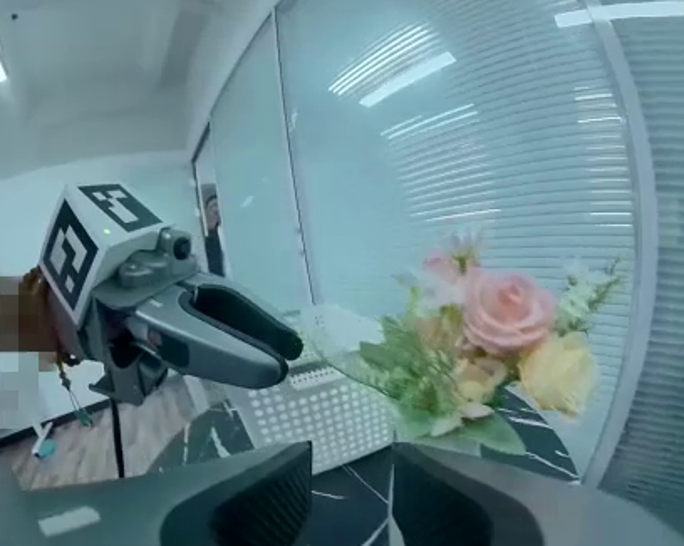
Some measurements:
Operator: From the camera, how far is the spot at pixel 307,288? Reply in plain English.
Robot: The spot at pixel 307,288 sits about 117.2 cm away.
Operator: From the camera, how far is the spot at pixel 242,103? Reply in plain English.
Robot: The spot at pixel 242,103 sits about 142.3 cm away.
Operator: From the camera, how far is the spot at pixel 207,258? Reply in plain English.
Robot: The spot at pixel 207,258 sits about 277.9 cm away.
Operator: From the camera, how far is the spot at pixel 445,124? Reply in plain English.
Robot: The spot at pixel 445,124 sits about 59.0 cm away.
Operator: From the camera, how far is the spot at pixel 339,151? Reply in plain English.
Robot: The spot at pixel 339,151 sits about 89.7 cm away.
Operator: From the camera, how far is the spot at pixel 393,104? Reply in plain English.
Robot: The spot at pixel 393,104 sits about 69.6 cm away.
